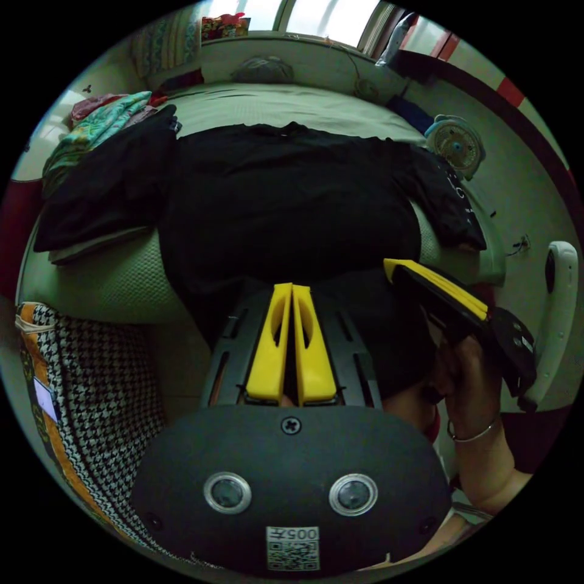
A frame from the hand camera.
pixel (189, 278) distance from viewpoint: 27.2 cm
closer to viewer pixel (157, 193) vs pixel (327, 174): Pixel (157, 193)
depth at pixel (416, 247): 35.7 cm
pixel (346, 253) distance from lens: 32.4 cm
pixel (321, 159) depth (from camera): 36.7 cm
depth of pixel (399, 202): 36.0 cm
